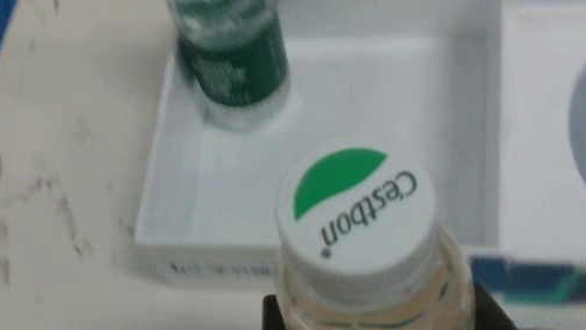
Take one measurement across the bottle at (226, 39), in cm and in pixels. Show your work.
Physical size ≈ 6.0 cm
Opposite edges: (181, 52), (279, 24)
Size in the image = √((279 - 181)² + (52 - 24)²) = 102 px
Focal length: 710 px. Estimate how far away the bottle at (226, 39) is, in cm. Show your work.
Depth = focal length · physical size / size in the image = 710 · 6.0 / 102 = 41.8 cm
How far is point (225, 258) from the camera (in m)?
0.400
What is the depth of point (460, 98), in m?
0.476
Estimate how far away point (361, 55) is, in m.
0.502
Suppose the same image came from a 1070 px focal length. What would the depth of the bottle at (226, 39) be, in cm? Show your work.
Depth = focal length · physical size / size in the image = 1070 · 6.0 / 102 = 62.9 cm
